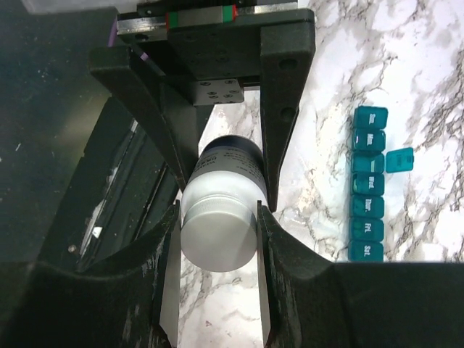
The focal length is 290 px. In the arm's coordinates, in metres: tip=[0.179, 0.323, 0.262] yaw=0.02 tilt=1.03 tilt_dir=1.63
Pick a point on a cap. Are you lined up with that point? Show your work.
Cap: pixel (219, 240)
Going straight down, the gripper lands at: (222, 213)
Offset right in the image: about 0.000 m
Offset up in the image: about -0.014 m
Image right, in the arm's axes = (cos(yaw), sin(yaw)) = (cos(0.02), sin(0.02)) = (1.000, 0.020)
Image up, in the arm's axes = (-sin(yaw), cos(yaw)) = (-0.020, 1.000)
Move = offset right * image right + offset up * image up = 0.000 * (1.000, 0.020) + (-0.014) * (-0.020, 1.000) = (0.000, -0.014) m
New position = tip + move = (0.179, 0.323) + (0.000, -0.014) = (0.179, 0.309) m
Distance to move = sqrt(0.000^2 + (-0.014)^2) = 0.014 m
Lined up (within 0.02 m)? 0.014 < 0.02, so yes
